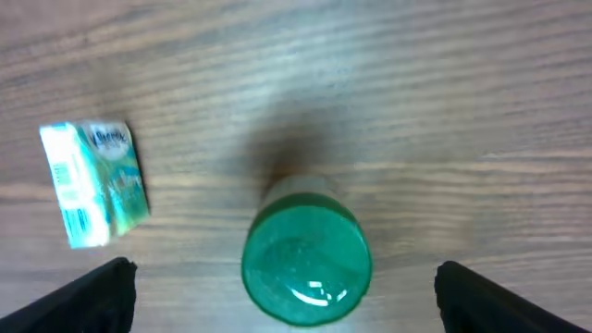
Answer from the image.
Is the small teal packet located at (89,146) still farther away than 20cm along the line the tool tip is pointing?
=> No
Is the small teal packet located at (89,146) further left than the gripper is?
=> Yes
Distance of the green lid located at (307,260) from the gripper fingertips? Answer in a sentence.
=> Measured from the fingertips, the green lid located at (307,260) is 3.8cm away.
How much should the hand move up or down, in its own frame, to line up with the small teal packet located at (89,146)? Answer in a sentence.
=> In the gripper frame, the vertical correction needed to align with the small teal packet located at (89,146) is 0.7cm up.
